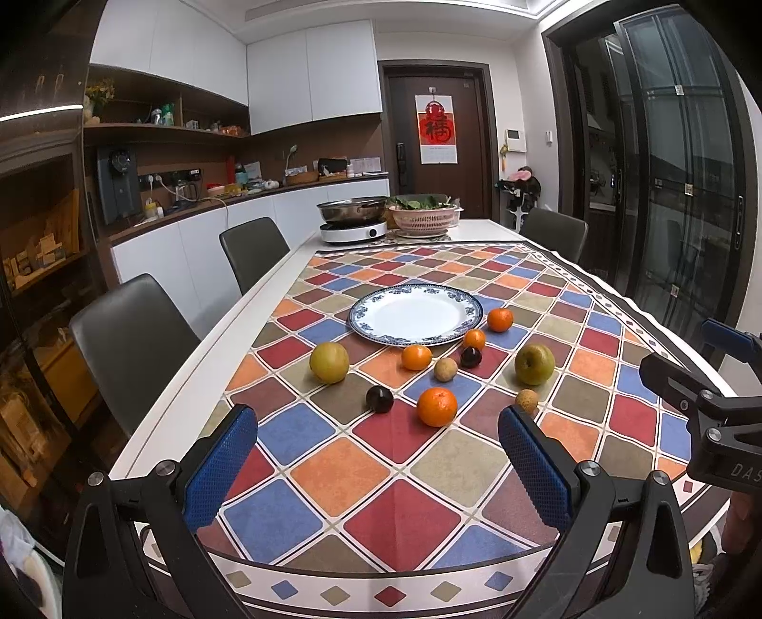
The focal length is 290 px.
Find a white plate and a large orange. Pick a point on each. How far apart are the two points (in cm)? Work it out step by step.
White plate: at (406, 314), depth ≈ 48.6 cm
Large orange: at (437, 404), depth ≈ 26.4 cm
Difference across the image ≈ 9.1 cm
Depth difference = 48.6 - 26.4 = 22.2 cm
Total distance = √(difference across the image² + depth difference²) = √(9.1² + 22.2²) = 24.0 cm
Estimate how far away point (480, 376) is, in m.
0.335
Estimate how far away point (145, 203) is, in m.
1.100
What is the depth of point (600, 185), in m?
1.915
